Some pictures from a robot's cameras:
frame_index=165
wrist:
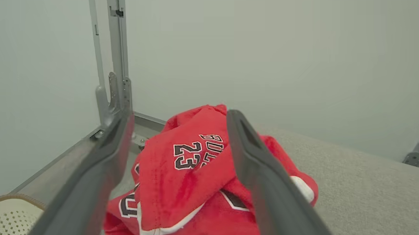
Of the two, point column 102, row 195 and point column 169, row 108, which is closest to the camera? point column 102, row 195
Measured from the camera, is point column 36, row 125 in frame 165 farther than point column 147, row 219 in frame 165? yes
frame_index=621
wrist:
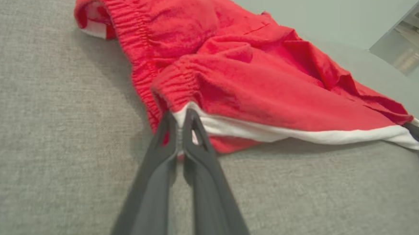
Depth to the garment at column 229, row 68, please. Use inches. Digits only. 5.2
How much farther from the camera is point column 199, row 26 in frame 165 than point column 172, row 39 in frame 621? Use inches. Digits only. 23.2
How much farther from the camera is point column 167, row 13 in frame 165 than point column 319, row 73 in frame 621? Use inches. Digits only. 19.4
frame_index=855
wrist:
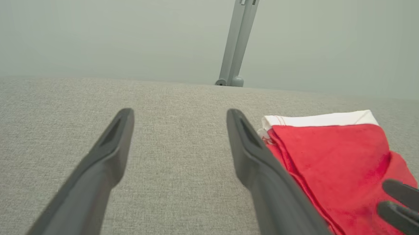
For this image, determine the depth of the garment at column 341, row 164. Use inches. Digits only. 8.8
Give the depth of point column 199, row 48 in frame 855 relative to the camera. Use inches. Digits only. 26.8
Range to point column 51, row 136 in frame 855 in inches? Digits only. 9.4
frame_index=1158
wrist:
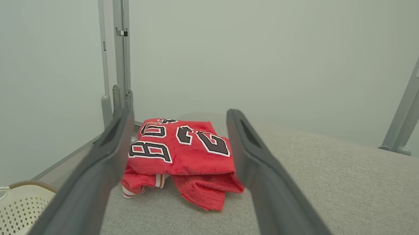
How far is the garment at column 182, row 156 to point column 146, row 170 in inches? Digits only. 2.1
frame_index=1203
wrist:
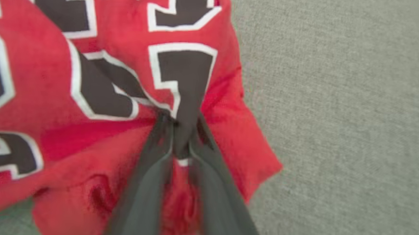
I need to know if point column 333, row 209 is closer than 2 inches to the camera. no
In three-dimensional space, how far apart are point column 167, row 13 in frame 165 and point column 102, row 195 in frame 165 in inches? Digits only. 30.1
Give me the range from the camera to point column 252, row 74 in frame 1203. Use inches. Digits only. 5.2
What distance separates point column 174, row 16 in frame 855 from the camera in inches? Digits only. 24.1
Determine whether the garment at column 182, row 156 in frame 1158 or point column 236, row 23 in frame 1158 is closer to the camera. garment at column 182, row 156 in frame 1158
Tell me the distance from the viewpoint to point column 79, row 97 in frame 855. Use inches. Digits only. 12.3
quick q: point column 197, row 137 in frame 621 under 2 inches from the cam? no
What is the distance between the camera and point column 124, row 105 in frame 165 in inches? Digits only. 37.6
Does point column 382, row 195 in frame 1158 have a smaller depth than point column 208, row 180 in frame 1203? no
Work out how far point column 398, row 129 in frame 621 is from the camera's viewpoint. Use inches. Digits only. 10.2
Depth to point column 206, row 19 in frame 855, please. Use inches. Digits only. 25.1
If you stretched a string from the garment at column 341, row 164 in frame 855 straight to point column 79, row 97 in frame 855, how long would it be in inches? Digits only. 12.6
